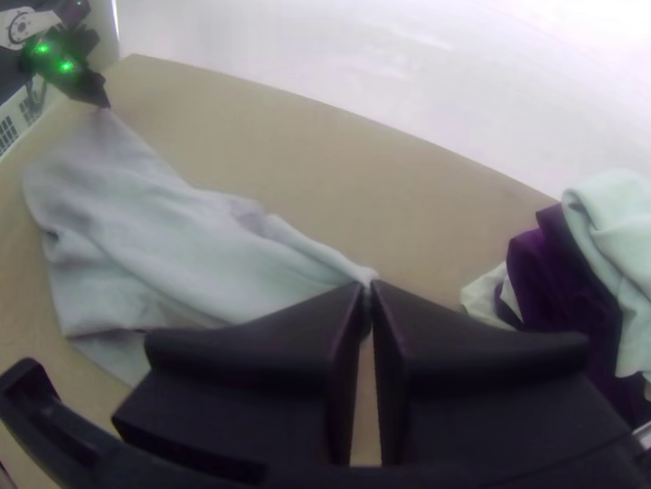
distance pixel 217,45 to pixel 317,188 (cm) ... 51.9
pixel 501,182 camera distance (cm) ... 39.6
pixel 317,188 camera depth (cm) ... 36.7
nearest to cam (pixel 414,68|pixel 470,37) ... pixel 470,37
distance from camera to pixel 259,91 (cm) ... 47.4
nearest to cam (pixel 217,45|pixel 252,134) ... pixel 252,134
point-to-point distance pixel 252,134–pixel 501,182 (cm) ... 36.8
